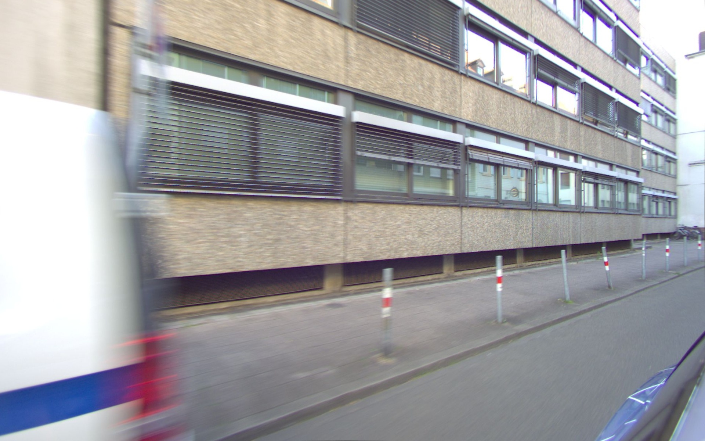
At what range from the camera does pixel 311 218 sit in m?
6.11

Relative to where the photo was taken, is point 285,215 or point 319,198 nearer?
point 285,215

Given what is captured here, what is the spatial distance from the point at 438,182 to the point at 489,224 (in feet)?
6.45

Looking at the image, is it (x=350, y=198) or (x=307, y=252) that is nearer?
(x=307, y=252)

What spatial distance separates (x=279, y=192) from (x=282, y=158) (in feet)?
1.68

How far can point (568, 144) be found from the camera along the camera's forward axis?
12.1 m

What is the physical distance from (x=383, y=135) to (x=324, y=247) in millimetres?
2366

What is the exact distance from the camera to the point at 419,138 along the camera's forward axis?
7.61m

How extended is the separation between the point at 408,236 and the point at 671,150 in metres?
29.9

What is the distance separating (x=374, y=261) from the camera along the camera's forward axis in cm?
749

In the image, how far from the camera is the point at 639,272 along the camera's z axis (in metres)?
10.2

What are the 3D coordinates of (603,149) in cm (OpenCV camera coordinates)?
(978, -244, 1393)

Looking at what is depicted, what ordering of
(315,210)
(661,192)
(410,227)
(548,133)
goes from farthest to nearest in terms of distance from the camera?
(661,192), (548,133), (410,227), (315,210)

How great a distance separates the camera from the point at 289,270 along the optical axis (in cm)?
627

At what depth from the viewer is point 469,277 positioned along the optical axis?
882cm

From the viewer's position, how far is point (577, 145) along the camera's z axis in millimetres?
12505

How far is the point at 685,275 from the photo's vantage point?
9.97 m

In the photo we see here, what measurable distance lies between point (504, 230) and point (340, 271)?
17.0ft

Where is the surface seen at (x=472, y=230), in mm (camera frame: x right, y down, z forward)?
(3005, 345, 8817)

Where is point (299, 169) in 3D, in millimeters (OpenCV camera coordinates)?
(-813, -742, 6062)

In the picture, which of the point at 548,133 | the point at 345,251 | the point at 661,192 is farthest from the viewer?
the point at 661,192

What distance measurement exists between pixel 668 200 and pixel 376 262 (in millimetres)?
29672

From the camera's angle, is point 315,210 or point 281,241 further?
point 315,210
